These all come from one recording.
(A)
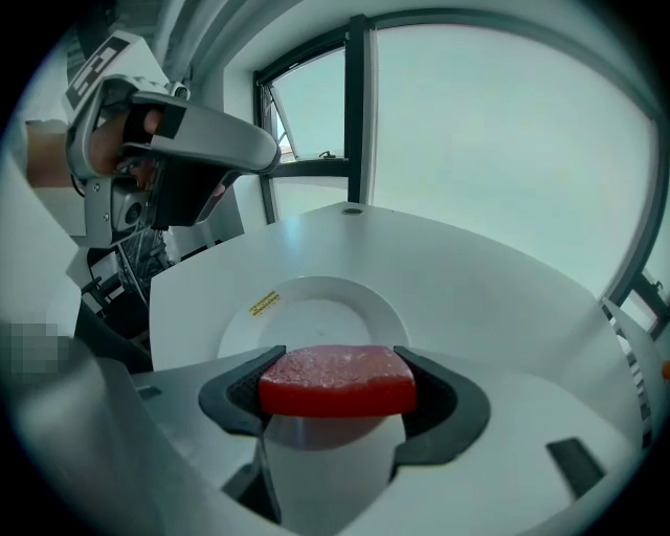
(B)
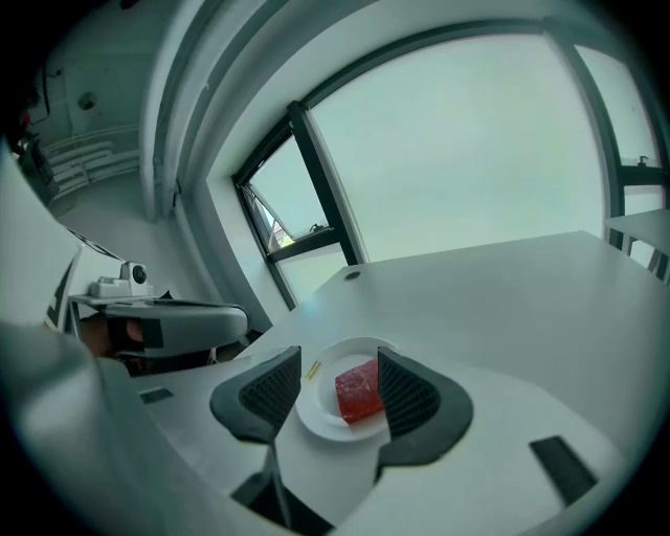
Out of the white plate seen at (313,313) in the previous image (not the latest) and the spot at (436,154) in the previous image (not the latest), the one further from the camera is the spot at (436,154) in the previous image (not the latest).
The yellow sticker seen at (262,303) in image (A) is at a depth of 15 cm.
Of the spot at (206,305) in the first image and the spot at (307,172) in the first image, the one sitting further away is the spot at (307,172) in the first image.
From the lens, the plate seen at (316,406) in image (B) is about 16 cm away.
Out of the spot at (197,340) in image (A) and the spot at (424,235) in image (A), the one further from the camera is the spot at (424,235) in image (A).
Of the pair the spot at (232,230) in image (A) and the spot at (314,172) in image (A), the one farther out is the spot at (232,230) in image (A).
